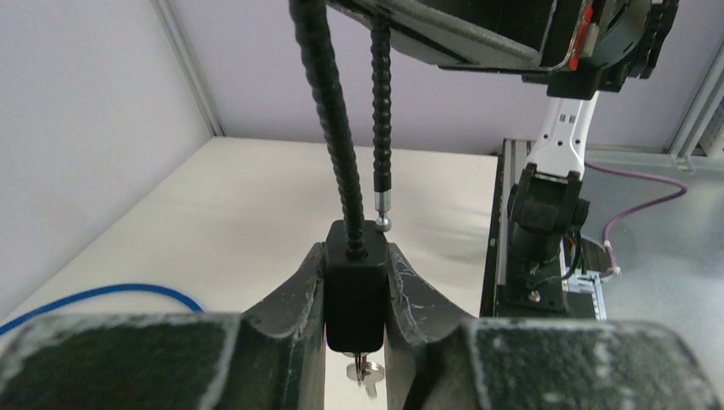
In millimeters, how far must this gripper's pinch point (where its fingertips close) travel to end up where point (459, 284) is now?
407

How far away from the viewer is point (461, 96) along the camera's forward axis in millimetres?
744

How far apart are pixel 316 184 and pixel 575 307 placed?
490 mm

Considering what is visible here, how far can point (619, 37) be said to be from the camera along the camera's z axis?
189mm

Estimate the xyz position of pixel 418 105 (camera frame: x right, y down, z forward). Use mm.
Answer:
(115, -214, 782)

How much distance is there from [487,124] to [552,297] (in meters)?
0.412

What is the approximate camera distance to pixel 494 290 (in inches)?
20.10

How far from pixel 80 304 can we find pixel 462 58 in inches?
27.44

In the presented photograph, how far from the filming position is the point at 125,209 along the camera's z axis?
2.500 ft

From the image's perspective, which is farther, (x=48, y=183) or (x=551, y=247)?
(x=48, y=183)

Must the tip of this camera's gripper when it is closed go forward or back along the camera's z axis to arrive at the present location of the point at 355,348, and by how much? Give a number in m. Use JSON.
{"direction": "back", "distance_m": 0.038}

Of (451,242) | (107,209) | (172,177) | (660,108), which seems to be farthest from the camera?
(172,177)

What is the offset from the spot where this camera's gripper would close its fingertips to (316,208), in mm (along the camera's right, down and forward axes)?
(-88, -12, 536)

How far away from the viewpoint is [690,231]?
0.540 meters

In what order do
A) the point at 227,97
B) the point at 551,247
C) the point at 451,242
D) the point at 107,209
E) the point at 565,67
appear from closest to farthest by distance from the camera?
the point at 565,67, the point at 551,247, the point at 451,242, the point at 107,209, the point at 227,97

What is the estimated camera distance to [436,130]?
808 mm

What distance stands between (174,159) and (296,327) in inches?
36.22

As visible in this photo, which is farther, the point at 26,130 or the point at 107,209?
the point at 107,209

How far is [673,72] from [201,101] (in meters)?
0.972

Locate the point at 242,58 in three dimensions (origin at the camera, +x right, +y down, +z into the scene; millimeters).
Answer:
(-276, -334, 828)

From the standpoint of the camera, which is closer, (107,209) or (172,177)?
(107,209)

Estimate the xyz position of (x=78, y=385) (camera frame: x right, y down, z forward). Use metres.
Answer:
(-0.025, 0.015, 0.031)

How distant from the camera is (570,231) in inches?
17.89

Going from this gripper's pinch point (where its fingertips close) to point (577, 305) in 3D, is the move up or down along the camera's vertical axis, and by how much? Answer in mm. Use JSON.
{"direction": "down", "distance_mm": 109}

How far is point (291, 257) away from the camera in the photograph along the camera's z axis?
1.964 feet

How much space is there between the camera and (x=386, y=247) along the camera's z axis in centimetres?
11.2

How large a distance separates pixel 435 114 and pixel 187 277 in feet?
1.874
